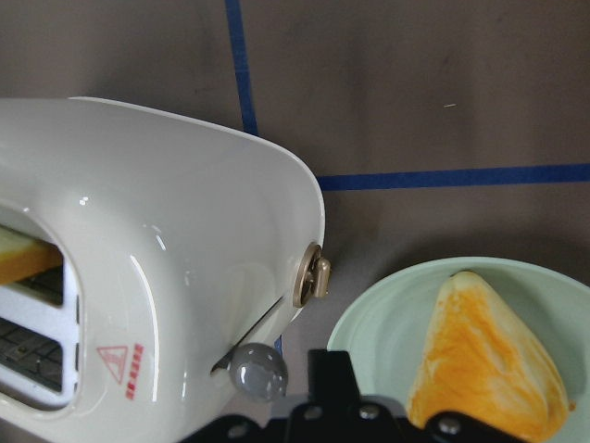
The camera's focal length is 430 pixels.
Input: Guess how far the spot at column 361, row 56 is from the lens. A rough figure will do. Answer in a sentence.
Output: The spot at column 361, row 56 lies at roughly 25 centimetres from the camera.
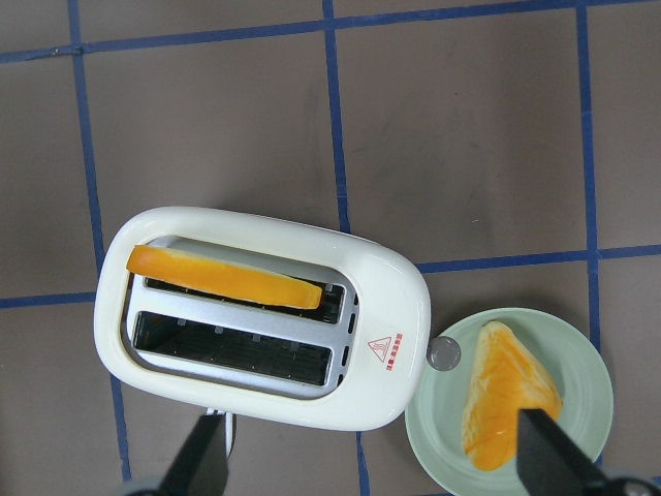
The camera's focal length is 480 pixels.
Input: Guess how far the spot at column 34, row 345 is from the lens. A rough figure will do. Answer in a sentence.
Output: The spot at column 34, row 345 lies at roughly 49 centimetres from the camera.
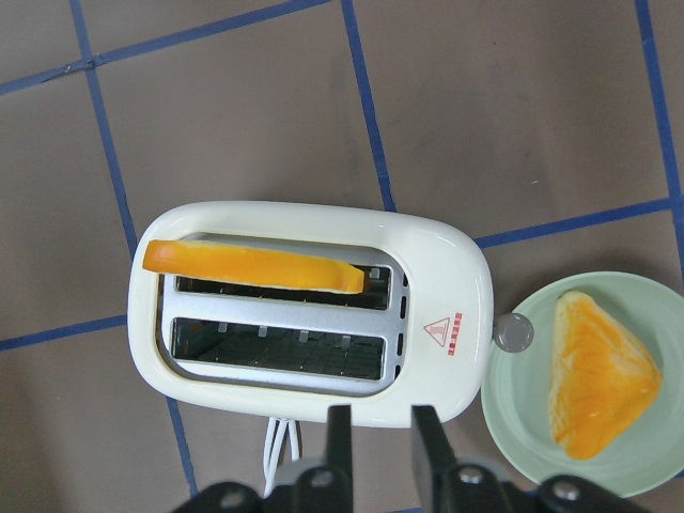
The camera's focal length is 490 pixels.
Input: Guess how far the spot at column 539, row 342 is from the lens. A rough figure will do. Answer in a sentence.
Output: The spot at column 539, row 342 lies at roughly 44 centimetres from the camera.
